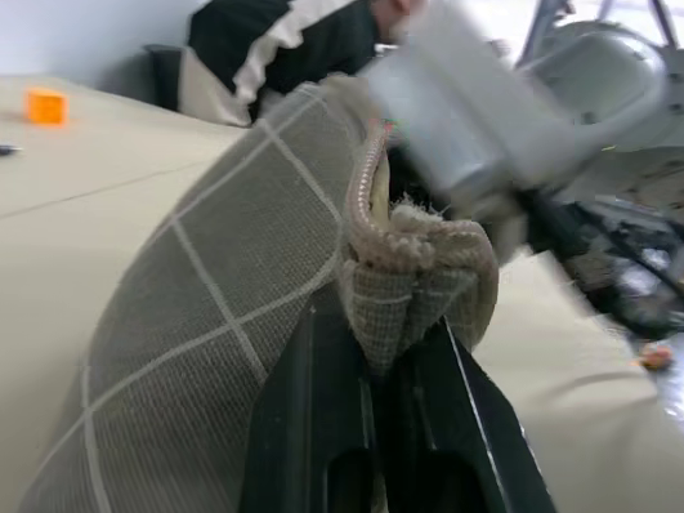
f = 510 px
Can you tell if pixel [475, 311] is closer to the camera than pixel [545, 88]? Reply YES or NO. YES.
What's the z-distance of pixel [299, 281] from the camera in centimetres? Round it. 10 cm.
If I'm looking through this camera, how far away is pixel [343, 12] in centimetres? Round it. 92 cm.
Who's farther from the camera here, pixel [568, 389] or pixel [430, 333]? Pixel [568, 389].
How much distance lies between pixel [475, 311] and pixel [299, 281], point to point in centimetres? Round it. 3 cm.
